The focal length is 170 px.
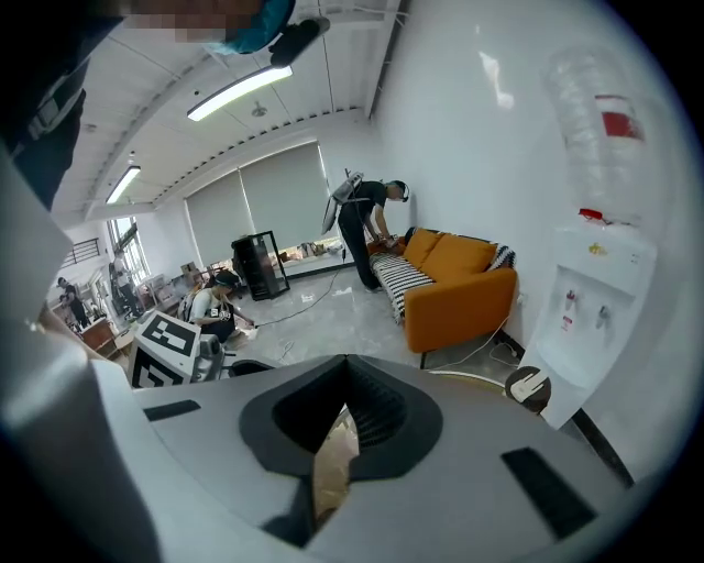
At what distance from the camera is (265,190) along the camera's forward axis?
9.450 feet

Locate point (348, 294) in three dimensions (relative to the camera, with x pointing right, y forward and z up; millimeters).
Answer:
(-30, 2148, -245)

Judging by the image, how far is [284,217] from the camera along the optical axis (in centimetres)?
304.8

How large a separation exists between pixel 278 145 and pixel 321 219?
5.536 ft

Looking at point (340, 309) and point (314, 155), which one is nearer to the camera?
point (340, 309)

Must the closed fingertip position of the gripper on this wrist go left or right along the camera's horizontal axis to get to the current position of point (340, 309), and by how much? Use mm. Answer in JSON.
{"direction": "left", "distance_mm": 104}

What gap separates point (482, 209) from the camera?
0.873 meters

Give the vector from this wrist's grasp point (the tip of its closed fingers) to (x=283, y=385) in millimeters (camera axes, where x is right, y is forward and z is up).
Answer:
(-24, -41, 2)

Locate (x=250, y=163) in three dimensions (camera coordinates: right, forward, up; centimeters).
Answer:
(-202.5, 268.3, 227.0)

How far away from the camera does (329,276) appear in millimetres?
2960

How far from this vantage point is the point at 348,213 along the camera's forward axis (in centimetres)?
171.6

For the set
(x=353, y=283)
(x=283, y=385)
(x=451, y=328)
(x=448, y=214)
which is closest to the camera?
(x=283, y=385)

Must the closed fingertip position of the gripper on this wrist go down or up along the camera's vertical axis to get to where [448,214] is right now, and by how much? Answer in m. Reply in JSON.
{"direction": "up", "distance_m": 0.584}

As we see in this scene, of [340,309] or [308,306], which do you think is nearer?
[340,309]

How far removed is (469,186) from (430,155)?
58.9 cm

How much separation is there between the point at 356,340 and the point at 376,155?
3013 mm

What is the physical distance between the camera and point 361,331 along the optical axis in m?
1.404

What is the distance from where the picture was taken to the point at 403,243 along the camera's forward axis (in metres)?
2.199

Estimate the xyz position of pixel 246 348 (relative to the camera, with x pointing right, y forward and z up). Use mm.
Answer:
(-1048, 1447, -738)

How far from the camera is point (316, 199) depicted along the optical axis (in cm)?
295.0

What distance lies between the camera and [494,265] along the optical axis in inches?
30.59

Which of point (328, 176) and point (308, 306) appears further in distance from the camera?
point (328, 176)

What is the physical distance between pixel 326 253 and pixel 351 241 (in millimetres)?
1469

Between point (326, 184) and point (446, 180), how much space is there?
2.292m

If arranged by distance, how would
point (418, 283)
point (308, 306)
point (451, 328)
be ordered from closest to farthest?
point (451, 328)
point (418, 283)
point (308, 306)

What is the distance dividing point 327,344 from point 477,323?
111.6cm

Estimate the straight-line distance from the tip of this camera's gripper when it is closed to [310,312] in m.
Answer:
1.885
